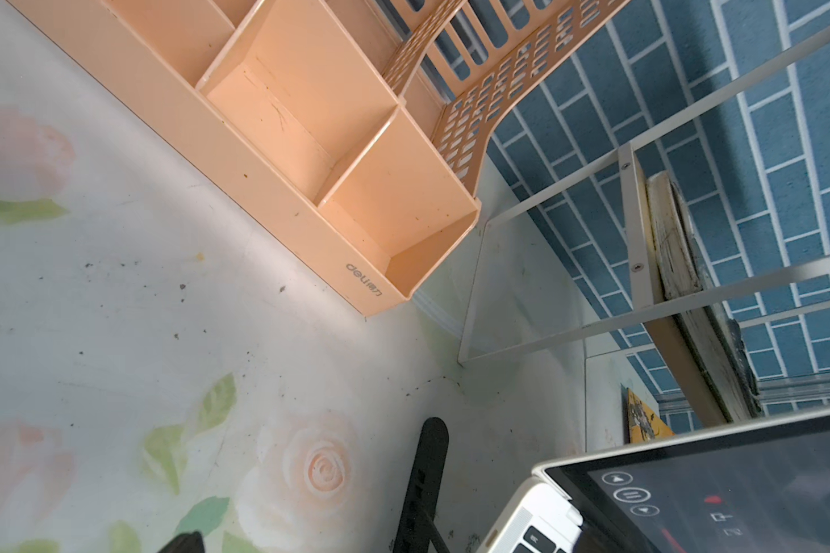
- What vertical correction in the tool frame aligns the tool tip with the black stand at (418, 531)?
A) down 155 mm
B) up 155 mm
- A) down 155 mm
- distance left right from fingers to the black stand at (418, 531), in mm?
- Right 20 mm.
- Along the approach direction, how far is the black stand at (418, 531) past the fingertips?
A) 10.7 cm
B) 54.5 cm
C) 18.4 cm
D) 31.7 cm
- A) 10.7 cm
